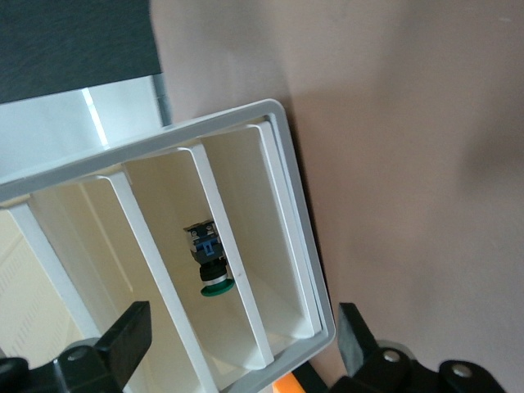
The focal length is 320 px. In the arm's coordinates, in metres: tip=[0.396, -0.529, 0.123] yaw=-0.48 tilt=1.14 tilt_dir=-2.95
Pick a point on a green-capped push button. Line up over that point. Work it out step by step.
Green-capped push button: at (211, 264)
Going straight down, the gripper lands at: (411, 227)
Gap right in the image ≈ -0.136 m
Gap up in the image ≈ -0.114 m
Image right, in the arm's axes = (cos(yaw), sin(yaw)) = (cos(-0.48), sin(-0.48)) = (0.887, -0.462)
Image up, in the arm's axes = (-sin(yaw), cos(yaw)) = (0.462, 0.887)
Move = gap right * image right + gap up * image up = -0.136 * (0.887, -0.462) + (-0.114) * (0.462, 0.887) = (-0.173, -0.038) m
Goal = tip + move = (0.396, -0.529) + (-0.173, -0.038) = (0.223, -0.567) m
Distance to move = sqrt((-0.173)^2 + (-0.038)^2) = 0.177 m
Already lined up (within 0.02 m)? 0.177 >= 0.02, so no
